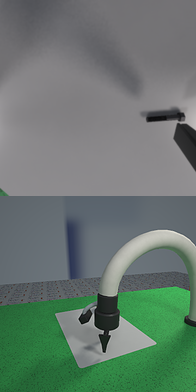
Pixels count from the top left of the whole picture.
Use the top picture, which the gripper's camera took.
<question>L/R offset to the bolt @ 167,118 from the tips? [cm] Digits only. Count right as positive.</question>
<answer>5.2</answer>
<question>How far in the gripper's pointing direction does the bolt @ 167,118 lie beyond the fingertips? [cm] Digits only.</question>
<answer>1.4</answer>
